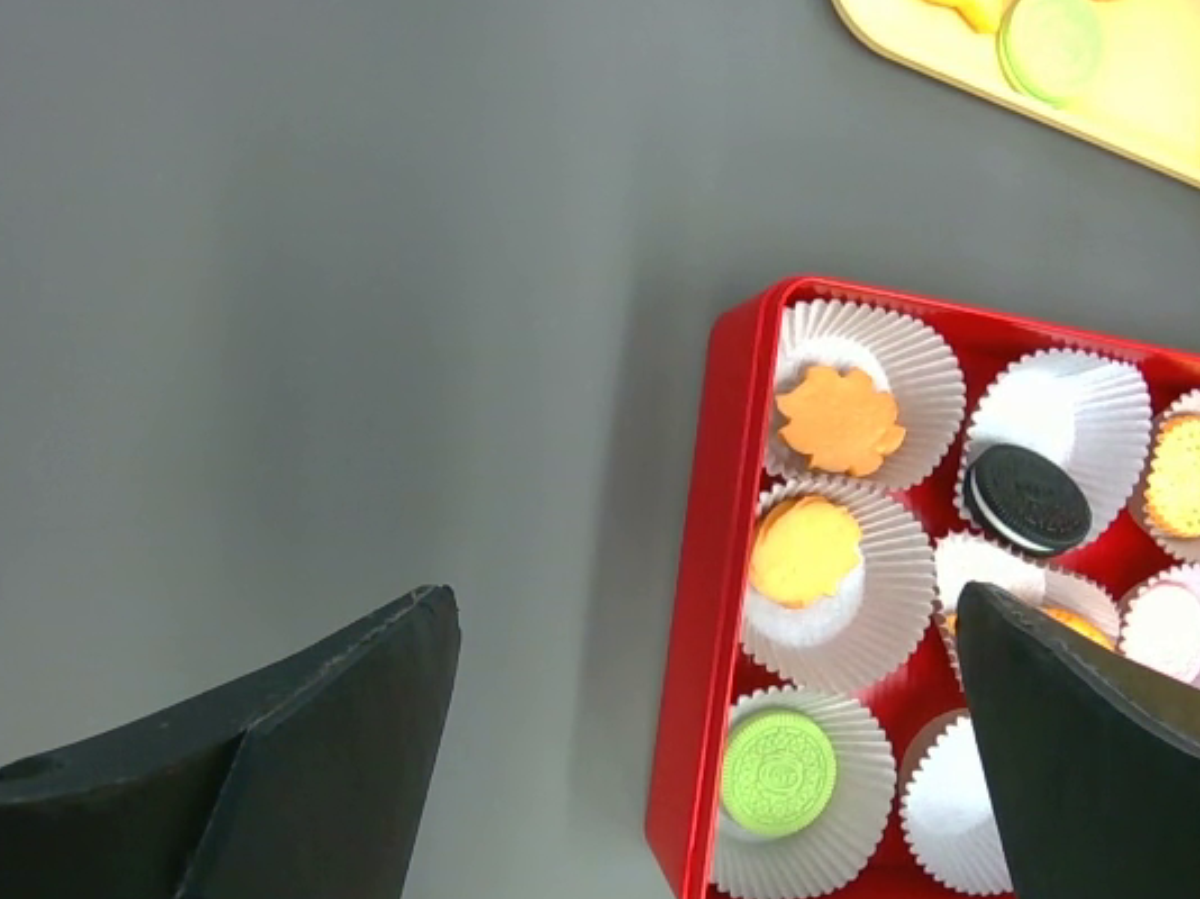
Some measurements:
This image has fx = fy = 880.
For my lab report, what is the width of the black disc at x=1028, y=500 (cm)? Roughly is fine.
5 cm
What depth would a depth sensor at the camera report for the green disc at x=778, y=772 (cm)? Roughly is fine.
31 cm
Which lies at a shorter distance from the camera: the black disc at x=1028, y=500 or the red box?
the red box
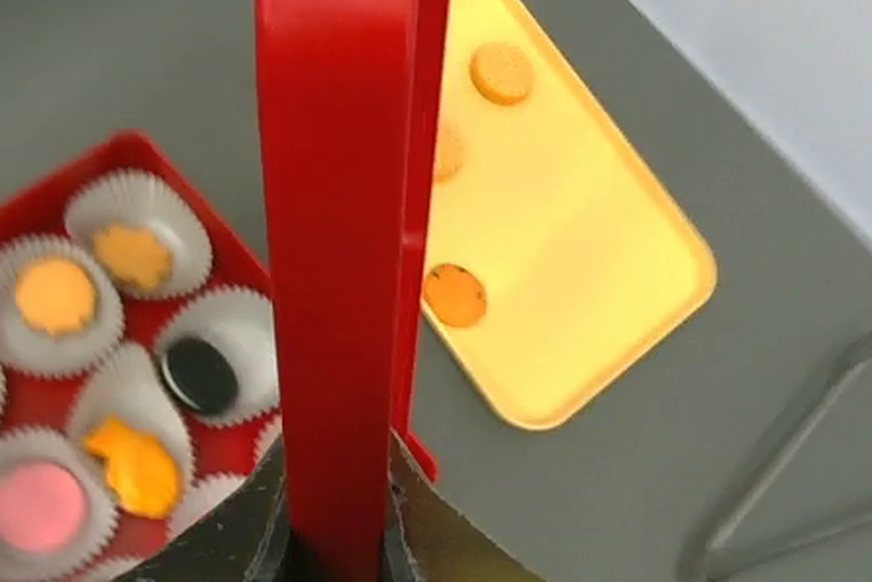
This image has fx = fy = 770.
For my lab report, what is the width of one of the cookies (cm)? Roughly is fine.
4 cm
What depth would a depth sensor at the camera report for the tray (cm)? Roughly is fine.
54 cm
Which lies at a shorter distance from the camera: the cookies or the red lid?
the red lid
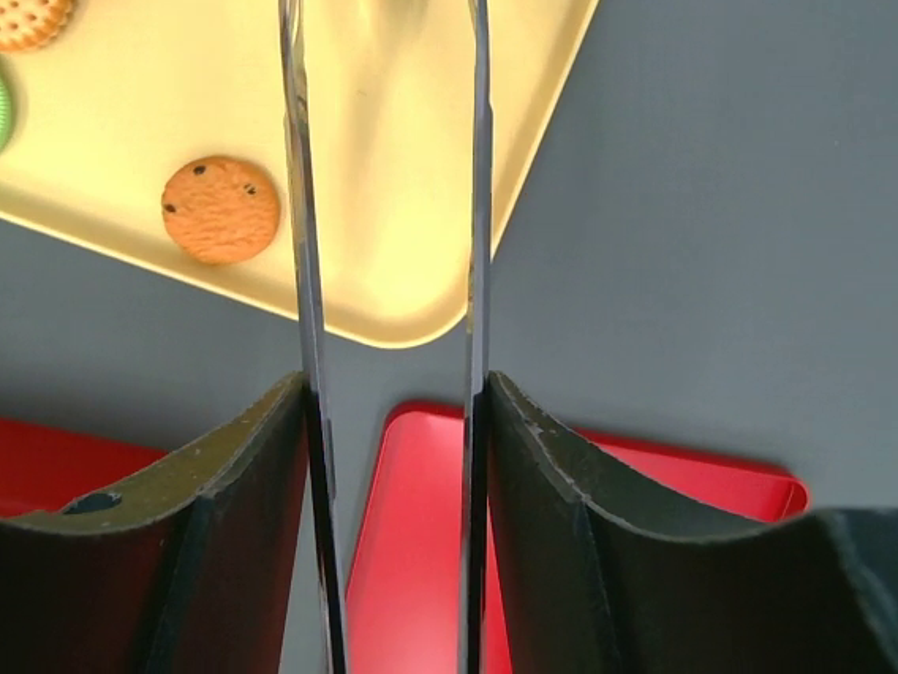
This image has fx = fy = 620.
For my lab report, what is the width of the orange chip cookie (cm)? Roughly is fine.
4 cm
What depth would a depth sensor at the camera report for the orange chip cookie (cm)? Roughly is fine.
23 cm
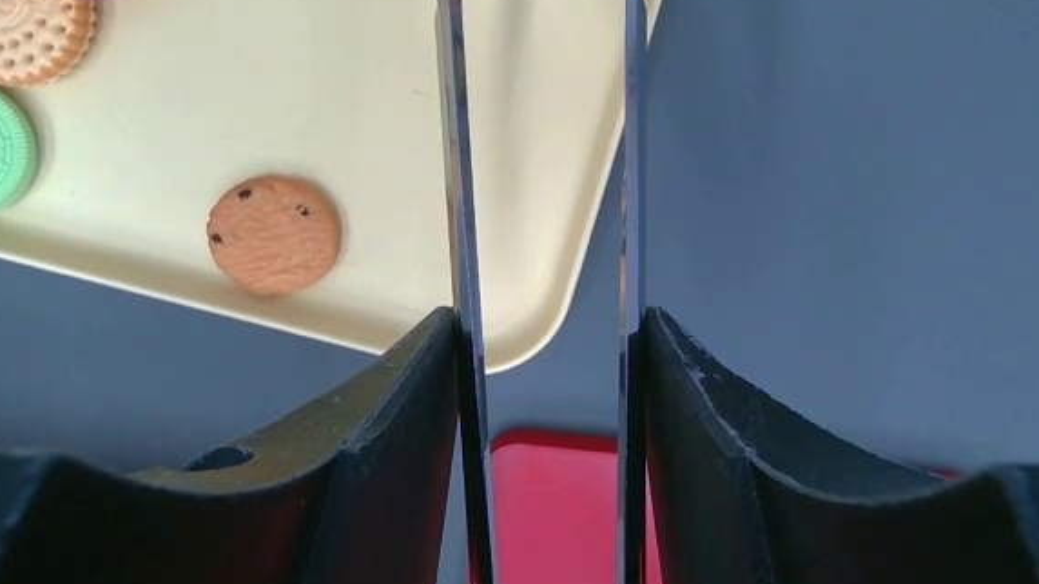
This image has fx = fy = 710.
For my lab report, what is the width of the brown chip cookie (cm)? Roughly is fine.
4 cm
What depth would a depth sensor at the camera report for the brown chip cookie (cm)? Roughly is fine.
24 cm
